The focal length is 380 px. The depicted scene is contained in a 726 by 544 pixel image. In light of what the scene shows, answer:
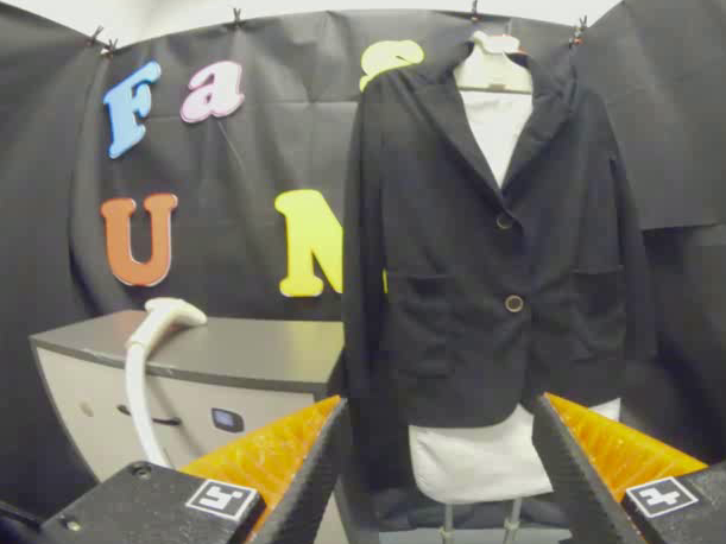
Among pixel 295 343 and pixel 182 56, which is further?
pixel 182 56

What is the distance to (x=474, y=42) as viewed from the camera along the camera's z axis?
527mm

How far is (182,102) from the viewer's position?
1.026 meters

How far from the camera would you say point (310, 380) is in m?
0.395

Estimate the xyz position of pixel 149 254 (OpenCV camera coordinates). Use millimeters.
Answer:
(-686, -50, 1070)

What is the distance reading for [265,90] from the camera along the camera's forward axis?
1.002m

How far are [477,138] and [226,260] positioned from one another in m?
0.799

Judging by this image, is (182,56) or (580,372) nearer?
(580,372)

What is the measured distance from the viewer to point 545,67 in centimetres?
96.0

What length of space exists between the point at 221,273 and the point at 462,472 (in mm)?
861

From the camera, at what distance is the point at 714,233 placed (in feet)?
1.607

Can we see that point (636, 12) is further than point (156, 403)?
Yes

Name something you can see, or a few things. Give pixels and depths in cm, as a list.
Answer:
- cabinet (209, 378): 41.4 cm
- black jacket (497, 257): 48.2 cm
- white mannequin torso (474, 456): 45.7 cm

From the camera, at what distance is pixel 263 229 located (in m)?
1.035

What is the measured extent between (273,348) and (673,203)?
0.820 metres

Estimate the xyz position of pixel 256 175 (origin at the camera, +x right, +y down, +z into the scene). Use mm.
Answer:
(-313, -303, 1024)

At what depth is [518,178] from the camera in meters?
0.486

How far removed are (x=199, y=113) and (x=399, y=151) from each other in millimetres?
859
